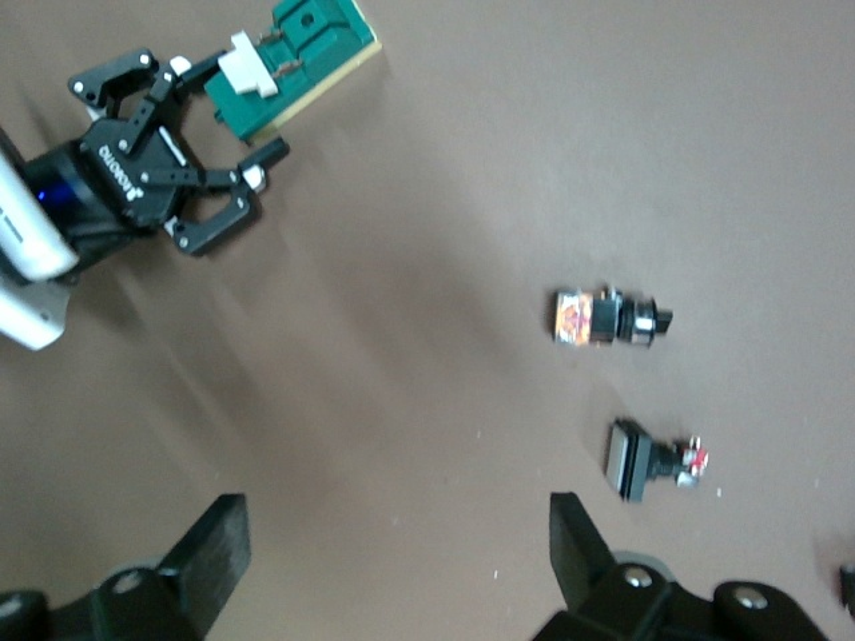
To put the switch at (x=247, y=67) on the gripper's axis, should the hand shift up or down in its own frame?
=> up
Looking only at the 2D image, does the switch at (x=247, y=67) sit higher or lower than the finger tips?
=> higher
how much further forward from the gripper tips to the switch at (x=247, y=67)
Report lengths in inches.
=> about 7.6 in
